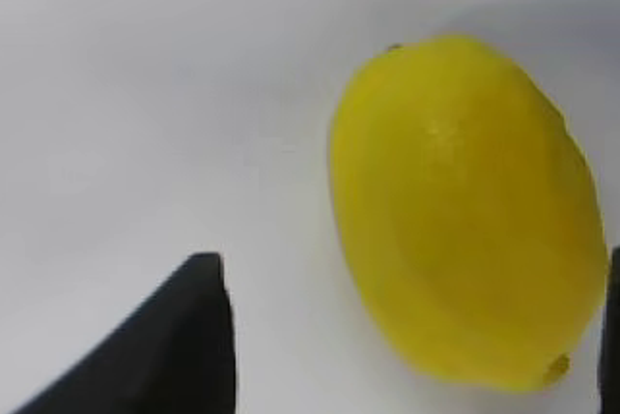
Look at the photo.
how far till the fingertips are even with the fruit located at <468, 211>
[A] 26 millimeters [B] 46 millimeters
B
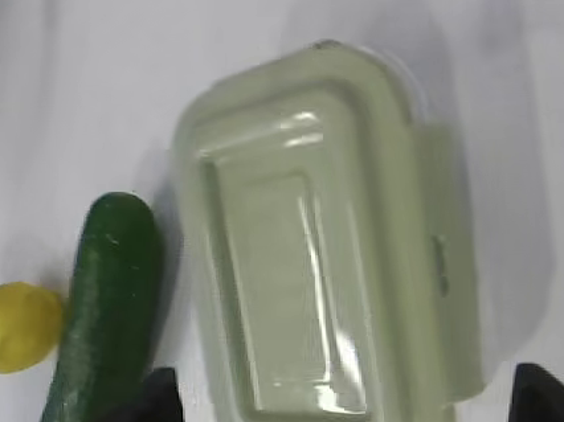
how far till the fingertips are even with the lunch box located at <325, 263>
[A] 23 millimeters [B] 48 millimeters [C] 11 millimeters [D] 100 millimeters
D
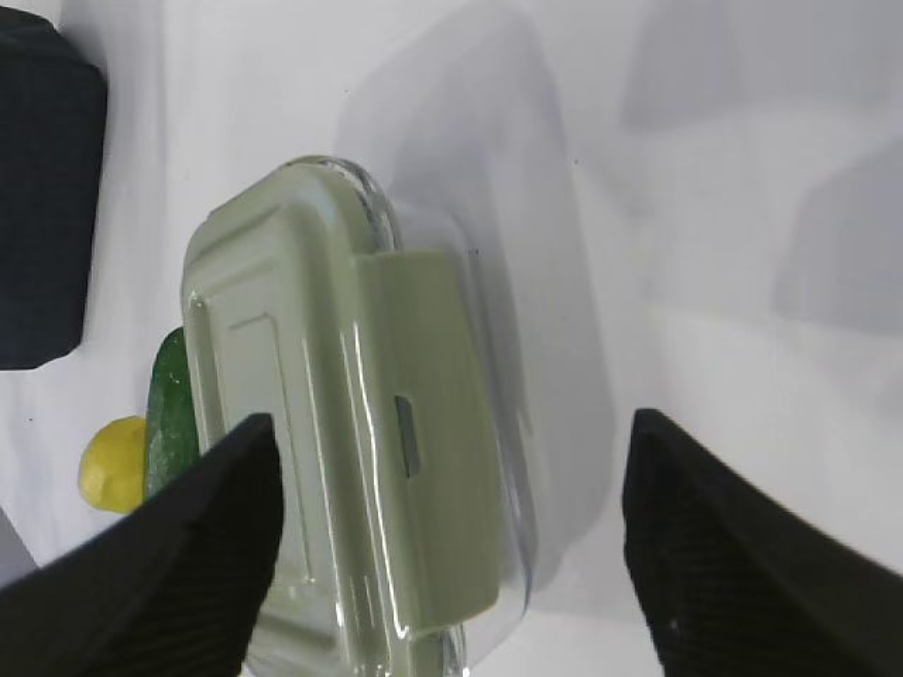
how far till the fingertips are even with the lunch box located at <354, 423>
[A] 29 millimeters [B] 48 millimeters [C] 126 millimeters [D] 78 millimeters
B
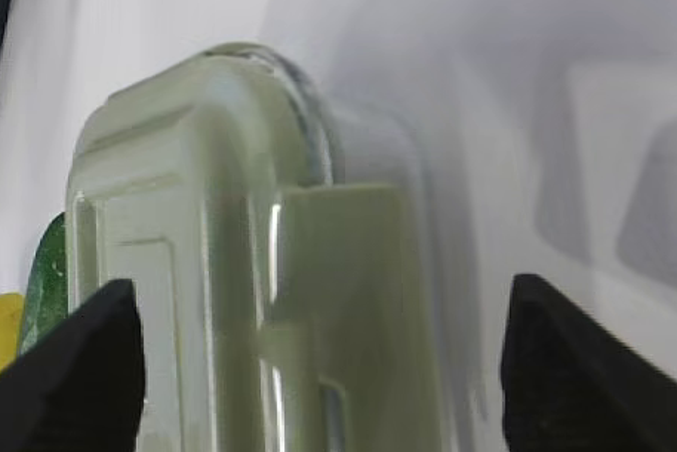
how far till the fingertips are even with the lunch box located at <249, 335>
16 millimeters
